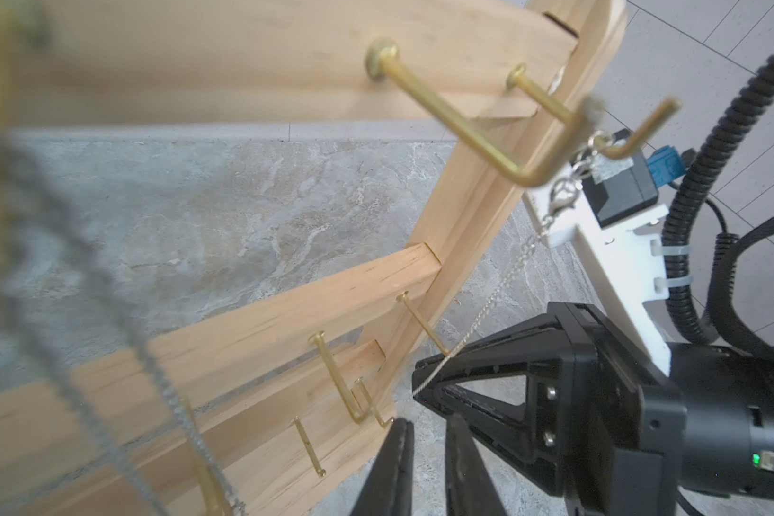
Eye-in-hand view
The brass hook at (x=404, y=296): how far in front of the fingers, along the direction the hand points, in meters? Answer: 0.052 m
How should I move, left or right, to get my gripper in line with the brass hook at (x=404, y=296)? Answer: Left
vertical distance from gripper axis to the brass hook at (x=404, y=296) (tool frame), in meters? Answer: Up 0.007 m
